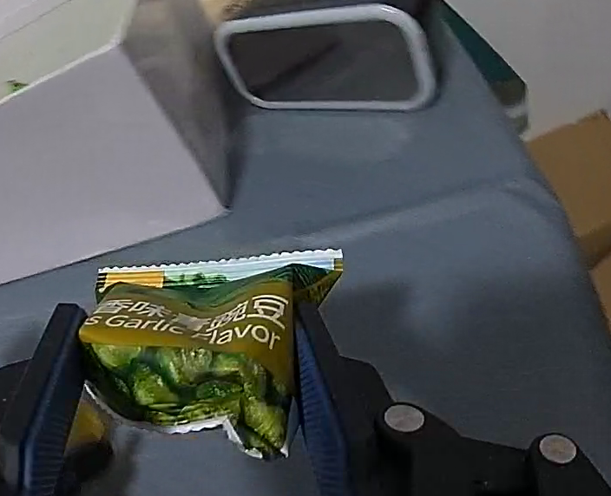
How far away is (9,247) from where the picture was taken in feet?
0.970

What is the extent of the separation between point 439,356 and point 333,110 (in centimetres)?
17.9

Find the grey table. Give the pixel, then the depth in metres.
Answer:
(451, 205), 0.251 metres

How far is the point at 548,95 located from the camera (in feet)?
2.103

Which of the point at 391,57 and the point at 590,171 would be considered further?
the point at 590,171

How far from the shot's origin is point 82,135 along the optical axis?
243 mm

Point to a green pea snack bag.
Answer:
(200, 362)

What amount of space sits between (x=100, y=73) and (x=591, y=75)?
648mm

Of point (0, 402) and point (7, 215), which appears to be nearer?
point (0, 402)

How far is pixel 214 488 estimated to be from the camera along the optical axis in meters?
0.198

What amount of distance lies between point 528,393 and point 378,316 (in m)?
0.074

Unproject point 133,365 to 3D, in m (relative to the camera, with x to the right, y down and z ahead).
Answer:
(-0.033, 0.024, 0.101)

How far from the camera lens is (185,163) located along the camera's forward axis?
0.266 m

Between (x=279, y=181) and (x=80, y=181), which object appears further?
(x=279, y=181)

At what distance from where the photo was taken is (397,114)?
0.305 metres

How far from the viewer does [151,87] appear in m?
0.235

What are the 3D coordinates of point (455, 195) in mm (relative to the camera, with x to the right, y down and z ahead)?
(74, -24, 254)

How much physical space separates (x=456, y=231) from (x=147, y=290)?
0.163 meters

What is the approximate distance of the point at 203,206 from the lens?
0.290 m

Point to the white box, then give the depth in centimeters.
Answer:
(35, 171), 25.4 centimeters
